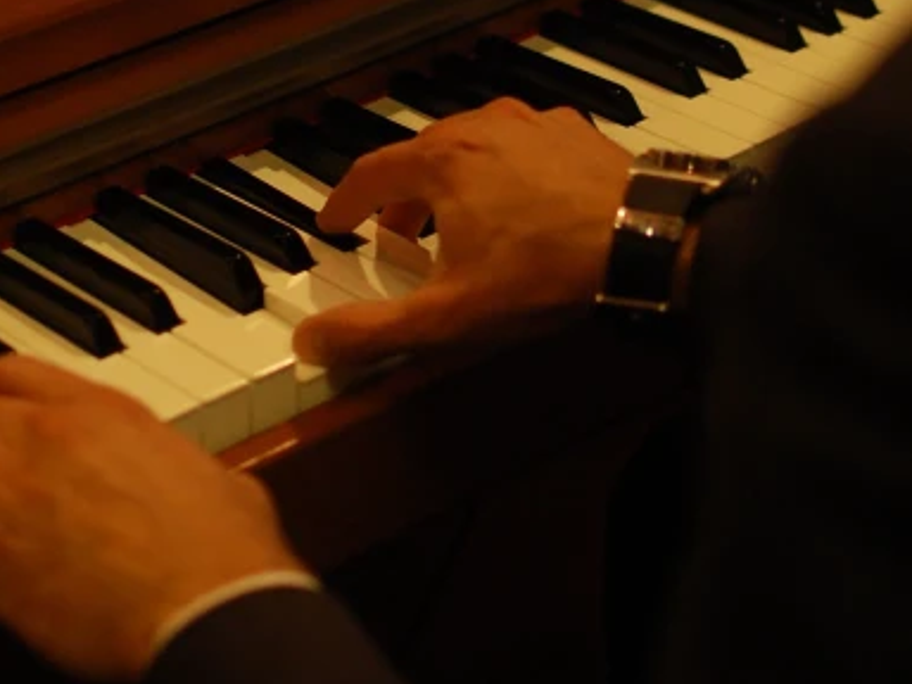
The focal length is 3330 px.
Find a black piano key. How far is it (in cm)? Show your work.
Pixel: (181, 248)
Edge pixels: (96, 195), (262, 300)
Apparent size = sqrt((262 - 96)^2 + (300 - 195)^2) = 196 px
Physical size ≈ 8.1 cm
Distance from the camera = focal length * physical size / apparent size = 3330 * 8.1 / 196 = 137.6 cm
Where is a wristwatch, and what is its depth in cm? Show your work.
Pixel: (661, 226)
Edge pixels: (613, 307), (704, 155)
Apparent size = sqrt((704 - 613)^2 + (307 - 155)^2) = 177 px
Physical size ≈ 7.0 cm
Distance from the camera = focal length * physical size / apparent size = 3330 * 7.0 / 177 = 131.7 cm
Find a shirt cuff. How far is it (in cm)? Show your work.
Pixel: (226, 599)
Edge pixels: (153, 640), (312, 573)
Apparent size = sqrt((312 - 153)^2 + (640 - 573)^2) = 173 px
Physical size ≈ 5.9 cm
Distance from the camera = focal length * physical size / apparent size = 3330 * 5.9 / 173 = 113.6 cm
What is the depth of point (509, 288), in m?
1.339
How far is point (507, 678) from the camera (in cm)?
194.2
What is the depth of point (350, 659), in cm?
111.8
